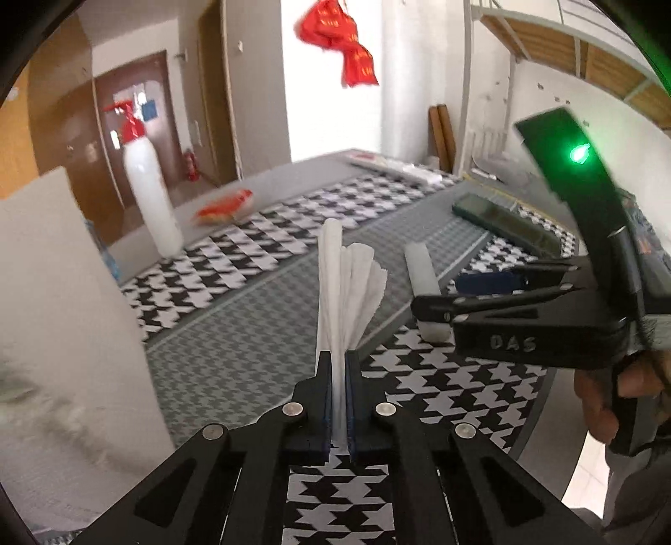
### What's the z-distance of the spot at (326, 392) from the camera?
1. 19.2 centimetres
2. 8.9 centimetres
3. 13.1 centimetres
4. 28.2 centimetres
2

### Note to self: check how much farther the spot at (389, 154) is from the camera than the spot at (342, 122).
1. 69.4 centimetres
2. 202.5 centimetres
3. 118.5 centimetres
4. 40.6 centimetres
4

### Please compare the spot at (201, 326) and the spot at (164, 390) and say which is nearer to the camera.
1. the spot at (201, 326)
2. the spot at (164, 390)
2

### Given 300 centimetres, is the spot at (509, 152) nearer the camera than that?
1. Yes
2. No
1

